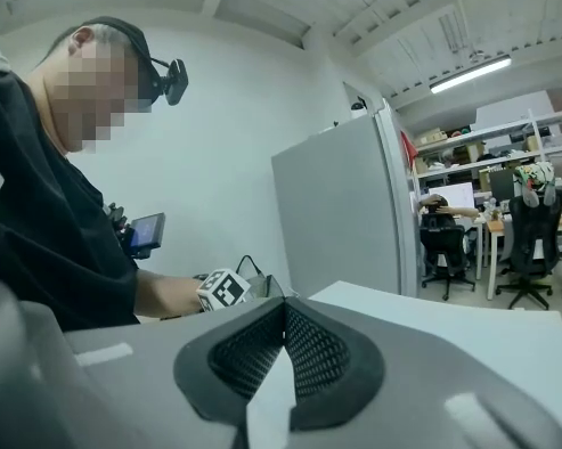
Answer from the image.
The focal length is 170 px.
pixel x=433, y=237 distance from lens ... 118.3 cm.
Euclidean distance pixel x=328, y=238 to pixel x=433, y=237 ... 126.3 cm.
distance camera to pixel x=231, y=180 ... 78.3 cm.
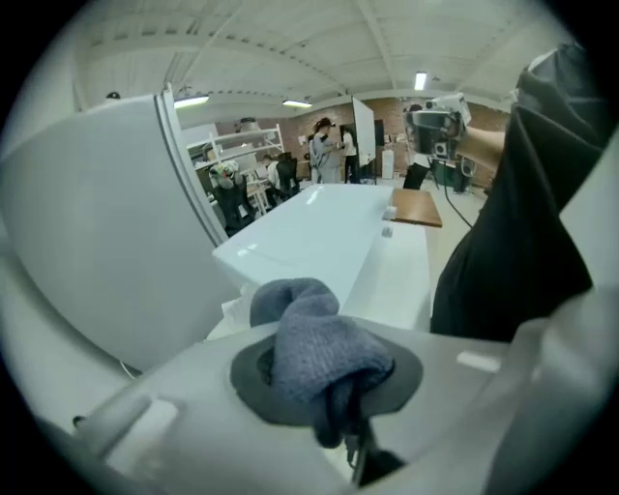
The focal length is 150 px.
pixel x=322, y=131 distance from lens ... 189.8 cm.
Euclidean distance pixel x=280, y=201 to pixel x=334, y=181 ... 120.3 cm.
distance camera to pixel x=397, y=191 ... 103.9 cm.
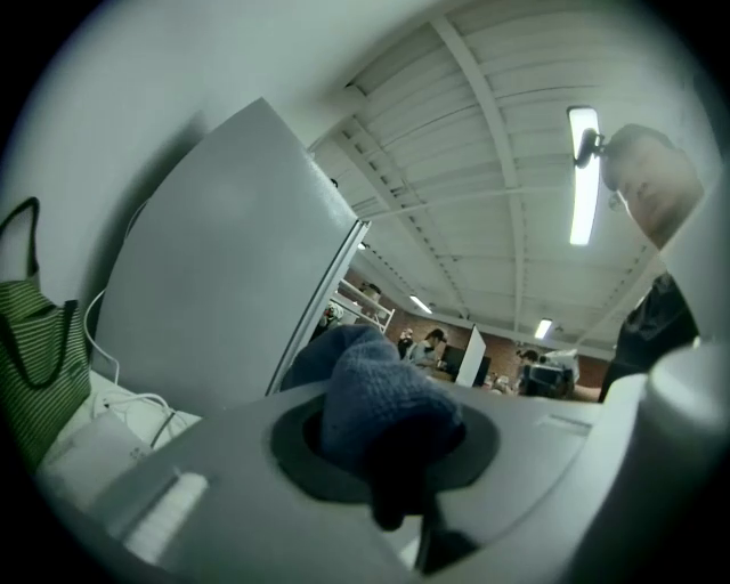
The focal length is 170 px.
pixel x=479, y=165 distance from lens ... 118.6 cm.
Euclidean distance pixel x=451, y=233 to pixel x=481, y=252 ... 54.9 cm.
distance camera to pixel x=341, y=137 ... 146.6 cm.
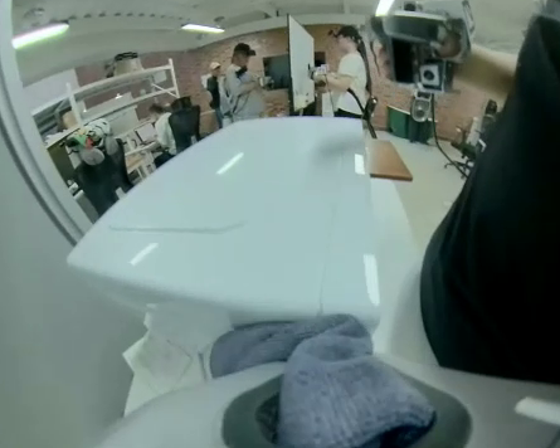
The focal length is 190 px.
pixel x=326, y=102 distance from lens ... 340.4 cm.
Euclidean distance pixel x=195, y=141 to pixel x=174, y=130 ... 31.0 cm.
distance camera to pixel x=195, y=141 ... 236.3 cm.
